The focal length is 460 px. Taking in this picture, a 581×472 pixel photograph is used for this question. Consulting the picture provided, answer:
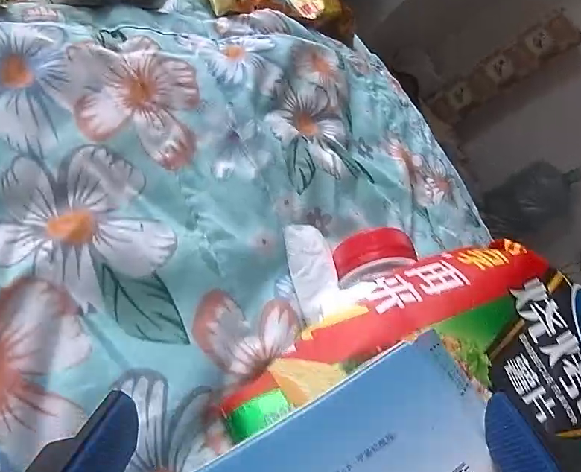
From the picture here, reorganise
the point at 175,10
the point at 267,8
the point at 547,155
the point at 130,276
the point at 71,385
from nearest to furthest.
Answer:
the point at 71,385
the point at 130,276
the point at 175,10
the point at 267,8
the point at 547,155

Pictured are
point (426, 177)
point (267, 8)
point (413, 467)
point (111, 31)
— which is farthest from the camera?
point (426, 177)

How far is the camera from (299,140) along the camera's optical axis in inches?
9.91

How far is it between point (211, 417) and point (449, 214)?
27.0cm

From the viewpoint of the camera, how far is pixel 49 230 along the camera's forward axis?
138mm

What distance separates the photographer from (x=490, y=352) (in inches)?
6.09

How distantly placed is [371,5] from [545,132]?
0.955 metres

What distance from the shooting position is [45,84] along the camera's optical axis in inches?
6.31

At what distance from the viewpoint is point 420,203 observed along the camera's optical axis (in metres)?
0.331

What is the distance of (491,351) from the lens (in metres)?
0.155

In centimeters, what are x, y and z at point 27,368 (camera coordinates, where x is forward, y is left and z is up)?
(11.2, 7.6, -3.6)

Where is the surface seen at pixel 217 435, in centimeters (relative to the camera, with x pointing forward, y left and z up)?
(14.0, 2.5, -6.5)

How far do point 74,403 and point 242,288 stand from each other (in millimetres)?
84

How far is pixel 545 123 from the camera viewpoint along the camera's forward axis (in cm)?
173.0

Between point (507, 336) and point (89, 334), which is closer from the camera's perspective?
point (89, 334)

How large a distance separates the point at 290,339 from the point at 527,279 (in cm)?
10.6

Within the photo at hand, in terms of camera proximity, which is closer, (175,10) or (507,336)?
(507,336)

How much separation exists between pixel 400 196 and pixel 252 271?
0.148 meters

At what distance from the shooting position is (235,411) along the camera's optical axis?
5.79 inches

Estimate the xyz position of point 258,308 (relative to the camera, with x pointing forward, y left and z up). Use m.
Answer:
(0.184, 0.013, -0.029)

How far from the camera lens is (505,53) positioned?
1557 mm

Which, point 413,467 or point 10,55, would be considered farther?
point 10,55

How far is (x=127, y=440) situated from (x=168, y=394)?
1.55 inches
